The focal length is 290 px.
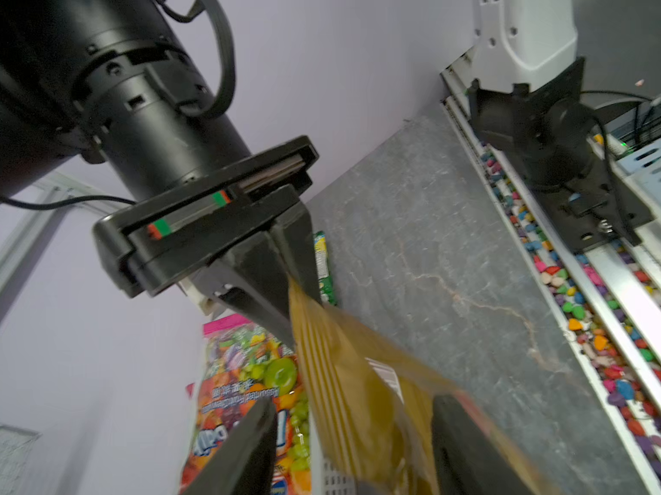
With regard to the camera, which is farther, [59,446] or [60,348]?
[60,348]

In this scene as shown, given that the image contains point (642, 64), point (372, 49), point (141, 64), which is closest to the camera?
point (141, 64)

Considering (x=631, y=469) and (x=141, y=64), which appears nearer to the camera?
(x=141, y=64)

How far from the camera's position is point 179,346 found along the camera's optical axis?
718 millimetres

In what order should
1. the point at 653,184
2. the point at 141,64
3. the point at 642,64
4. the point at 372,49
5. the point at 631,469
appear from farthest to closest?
the point at 372,49 → the point at 642,64 → the point at 653,184 → the point at 631,469 → the point at 141,64

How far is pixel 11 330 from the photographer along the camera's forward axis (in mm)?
556

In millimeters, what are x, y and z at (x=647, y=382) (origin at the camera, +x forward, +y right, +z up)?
(215, 255, -102)

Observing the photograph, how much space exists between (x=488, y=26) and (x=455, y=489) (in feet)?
0.88

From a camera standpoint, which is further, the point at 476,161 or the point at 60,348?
the point at 60,348

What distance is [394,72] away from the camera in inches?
21.24

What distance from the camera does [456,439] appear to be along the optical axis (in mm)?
72

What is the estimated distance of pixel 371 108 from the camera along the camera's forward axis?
0.58 meters

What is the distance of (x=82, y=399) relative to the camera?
569mm

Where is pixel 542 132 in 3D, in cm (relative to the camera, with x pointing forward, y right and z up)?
(24.0, 18.6, 9.4)

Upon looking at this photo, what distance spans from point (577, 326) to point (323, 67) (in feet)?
1.72

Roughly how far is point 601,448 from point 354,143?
1.886 ft

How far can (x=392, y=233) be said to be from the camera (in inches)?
18.45

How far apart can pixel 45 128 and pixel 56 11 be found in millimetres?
47

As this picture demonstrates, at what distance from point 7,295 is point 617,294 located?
2.976 ft

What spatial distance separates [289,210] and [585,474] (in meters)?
0.30

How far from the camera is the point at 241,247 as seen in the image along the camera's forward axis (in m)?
0.14

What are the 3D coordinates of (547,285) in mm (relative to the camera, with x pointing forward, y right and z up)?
(298, 237, -38)

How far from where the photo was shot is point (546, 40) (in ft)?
0.66
